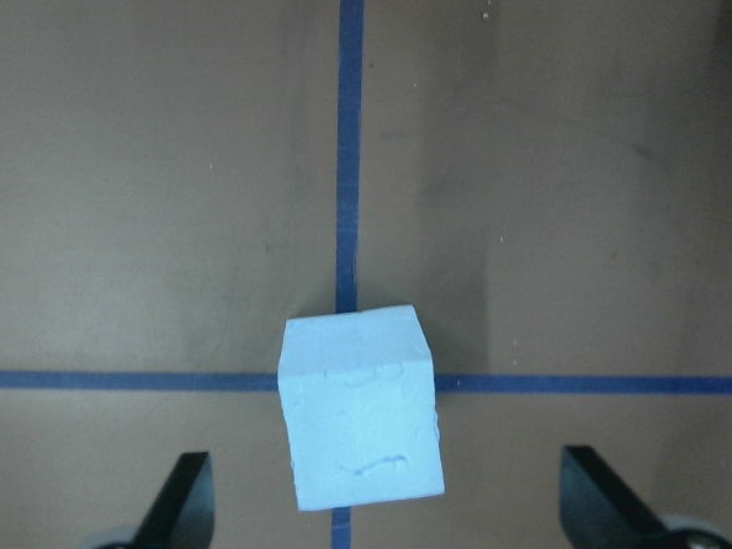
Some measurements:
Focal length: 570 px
* **gripper advance to level with the block (m):** 0.058
* **side offset the block (m):** left 0.006
* **EE-frame vertical error the block (m):** up 0.007
